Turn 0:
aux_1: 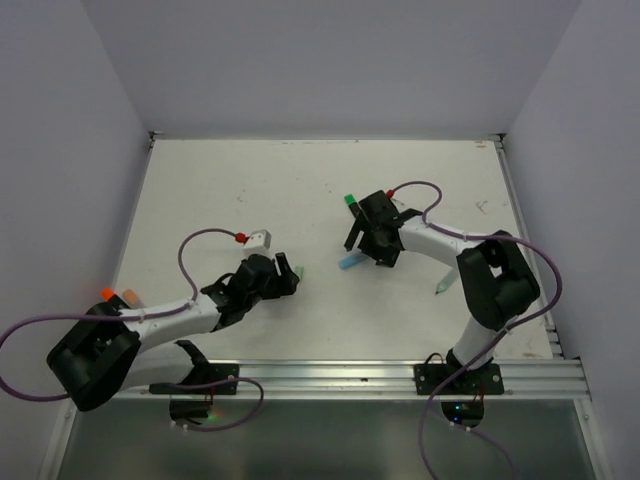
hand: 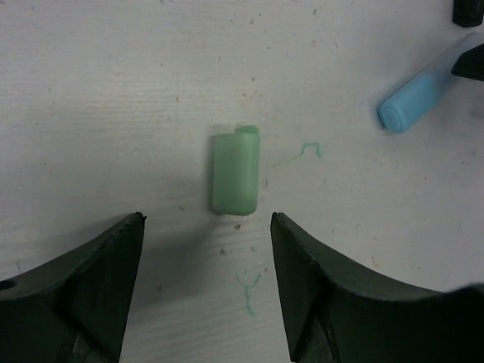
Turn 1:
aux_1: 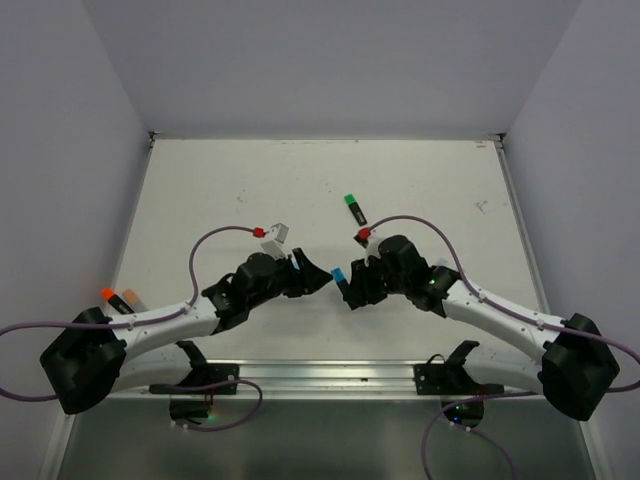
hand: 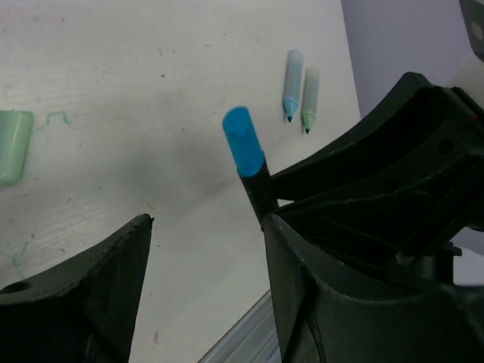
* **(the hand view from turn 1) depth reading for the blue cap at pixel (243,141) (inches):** 6.7
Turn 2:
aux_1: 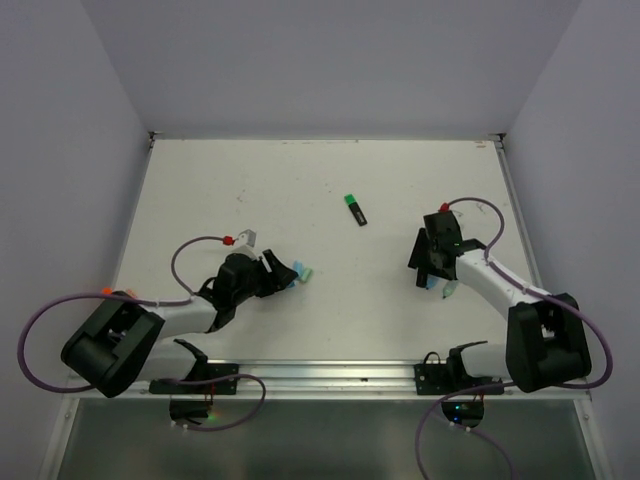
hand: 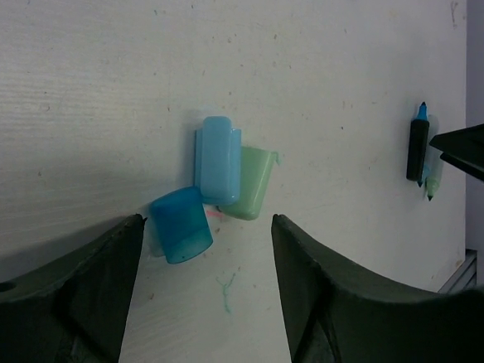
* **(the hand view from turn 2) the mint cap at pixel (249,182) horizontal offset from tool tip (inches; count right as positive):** +0.8
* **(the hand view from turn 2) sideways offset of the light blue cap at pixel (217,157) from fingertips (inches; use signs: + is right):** +0.1
